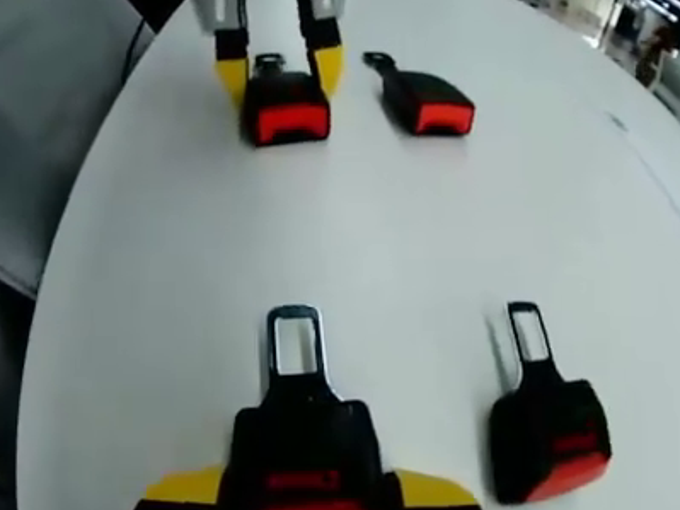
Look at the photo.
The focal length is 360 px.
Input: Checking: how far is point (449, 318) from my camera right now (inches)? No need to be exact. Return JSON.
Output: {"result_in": 6}
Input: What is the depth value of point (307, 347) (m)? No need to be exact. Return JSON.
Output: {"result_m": 0.15}
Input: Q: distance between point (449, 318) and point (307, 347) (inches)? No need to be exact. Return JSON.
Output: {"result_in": 3}
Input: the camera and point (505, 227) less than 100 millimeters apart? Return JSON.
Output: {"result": false}
